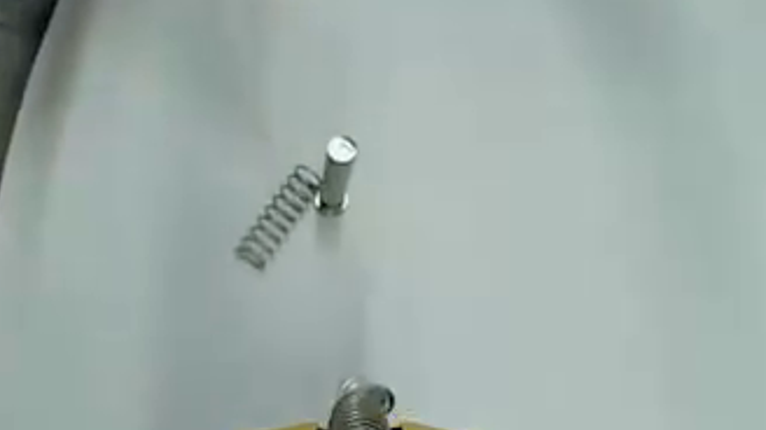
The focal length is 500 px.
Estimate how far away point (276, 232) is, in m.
0.23
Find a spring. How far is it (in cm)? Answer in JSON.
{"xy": [288, 204], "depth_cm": 23.6}
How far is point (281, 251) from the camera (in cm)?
22.8
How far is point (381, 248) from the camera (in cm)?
23.3
